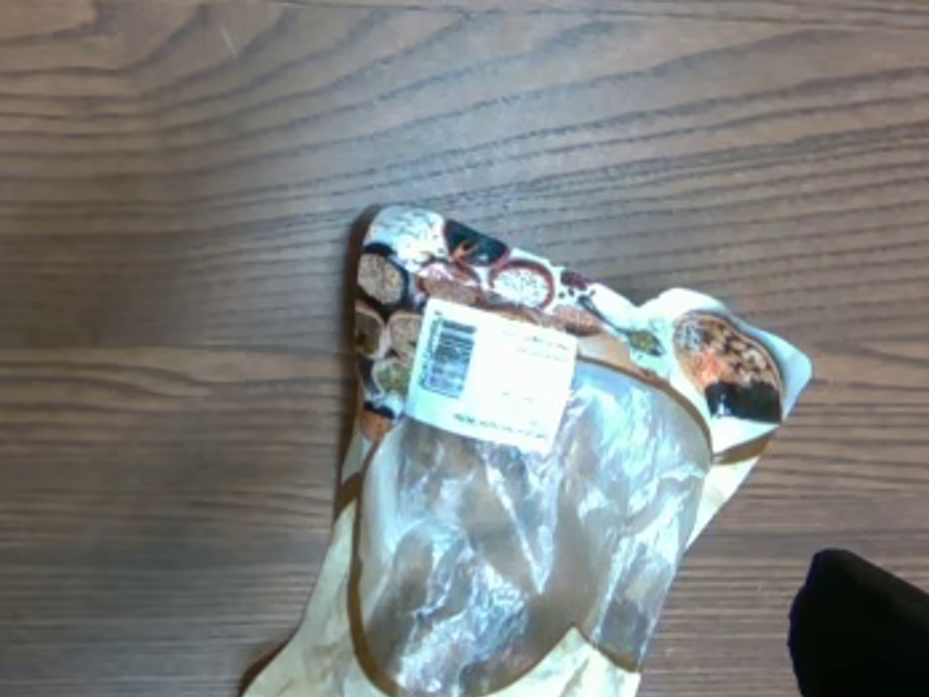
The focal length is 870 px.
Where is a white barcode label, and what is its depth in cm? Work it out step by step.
Position in the image: (495, 361)
Edge pixels: (416, 358), (566, 396)
Size in the image = √((566 − 416)² + (396 − 358)²) = 155 px
Physical size ≈ 4.8 cm
Distance = focal length × physical size / size in the image = 870 × 4.8 / 155 = 26.9 cm
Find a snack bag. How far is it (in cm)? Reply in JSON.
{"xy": [572, 409], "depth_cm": 27.1}
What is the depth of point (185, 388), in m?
0.308
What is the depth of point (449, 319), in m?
0.272
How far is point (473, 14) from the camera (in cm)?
31.3
